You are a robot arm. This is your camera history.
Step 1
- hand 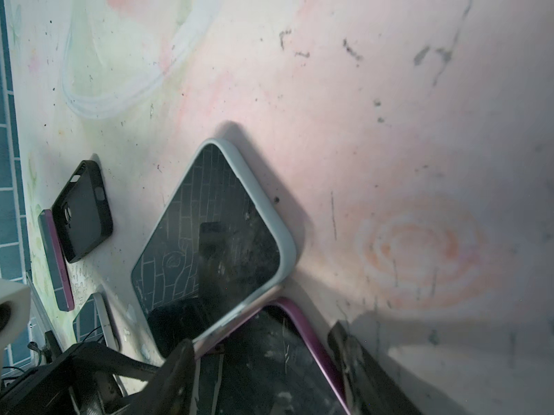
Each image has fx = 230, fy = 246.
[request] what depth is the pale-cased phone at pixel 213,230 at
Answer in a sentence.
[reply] The estimated depth of the pale-cased phone at pixel 213,230 from the camera is 119 millimetres.
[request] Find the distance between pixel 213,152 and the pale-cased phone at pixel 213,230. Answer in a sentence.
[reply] A straight line from pixel 213,152 to the pale-cased phone at pixel 213,230 would be 37 millimetres long.
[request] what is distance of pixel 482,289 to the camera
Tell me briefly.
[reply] Pixel 482,289 has a depth from the camera of 72 millimetres.
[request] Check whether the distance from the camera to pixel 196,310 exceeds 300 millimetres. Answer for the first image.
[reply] nope
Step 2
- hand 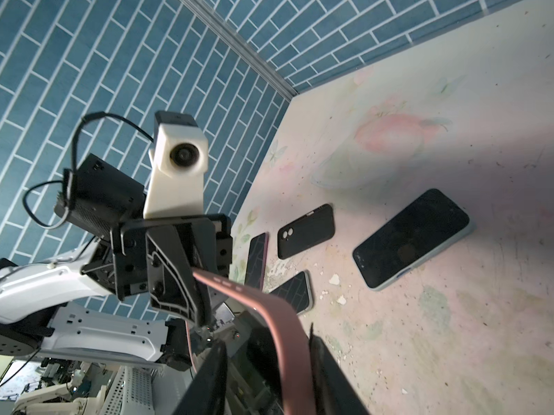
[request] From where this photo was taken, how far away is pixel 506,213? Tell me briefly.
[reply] The depth of pixel 506,213 is 273 millimetres.
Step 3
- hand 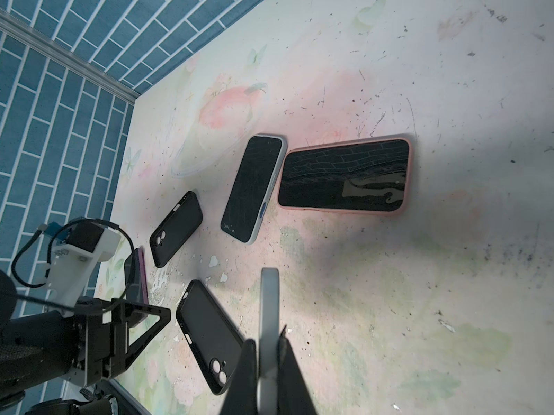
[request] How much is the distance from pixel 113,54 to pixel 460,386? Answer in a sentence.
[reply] In the real scene, pixel 113,54 and pixel 460,386 are separated by 922 millimetres, point to point.
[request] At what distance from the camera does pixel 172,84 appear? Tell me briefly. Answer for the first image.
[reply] The camera depth at pixel 172,84 is 145 millimetres.
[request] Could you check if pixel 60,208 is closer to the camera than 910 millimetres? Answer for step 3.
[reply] yep
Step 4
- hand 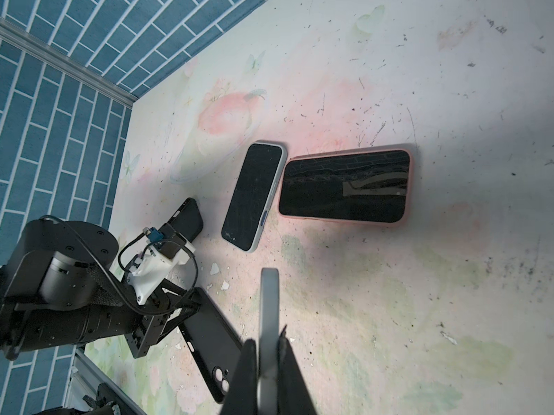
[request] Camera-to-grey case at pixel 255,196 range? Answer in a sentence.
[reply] From the lens, the grey case at pixel 255,196 is about 338 millimetres away.
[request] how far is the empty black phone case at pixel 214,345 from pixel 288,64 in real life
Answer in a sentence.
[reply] A string stretched from pixel 288,64 to the empty black phone case at pixel 214,345 would measure 413 millimetres.
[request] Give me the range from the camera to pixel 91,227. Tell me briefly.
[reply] From the lens, pixel 91,227 is about 204 millimetres away.
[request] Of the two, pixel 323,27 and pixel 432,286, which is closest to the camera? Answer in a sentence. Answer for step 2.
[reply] Out of pixel 323,27 and pixel 432,286, closest to the camera is pixel 432,286.
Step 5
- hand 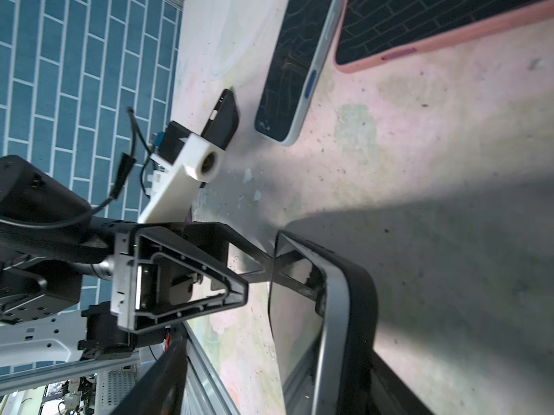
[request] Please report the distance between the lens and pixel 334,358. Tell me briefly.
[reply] Looking through the camera, pixel 334,358 is about 67 millimetres away.
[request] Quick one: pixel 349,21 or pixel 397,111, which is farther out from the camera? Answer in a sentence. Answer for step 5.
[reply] As for pixel 397,111 and pixel 349,21, the farther away is pixel 349,21.
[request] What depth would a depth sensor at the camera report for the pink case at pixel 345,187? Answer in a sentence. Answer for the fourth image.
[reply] The range from the camera to the pink case at pixel 345,187 is 264 millimetres.
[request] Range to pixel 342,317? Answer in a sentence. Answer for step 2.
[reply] Seen from the camera, pixel 342,317 lies at a depth of 362 millimetres.
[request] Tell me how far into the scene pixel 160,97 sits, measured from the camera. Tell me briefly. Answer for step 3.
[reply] From the lens, pixel 160,97 is about 636 millimetres away.
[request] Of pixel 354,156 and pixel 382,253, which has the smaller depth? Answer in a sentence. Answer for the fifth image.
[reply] Of pixel 354,156 and pixel 382,253, the one in front from the camera's view is pixel 382,253.
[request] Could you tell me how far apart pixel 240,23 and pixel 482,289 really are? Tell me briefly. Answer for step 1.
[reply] The straight-line distance between pixel 240,23 and pixel 482,289 is 136 millimetres.
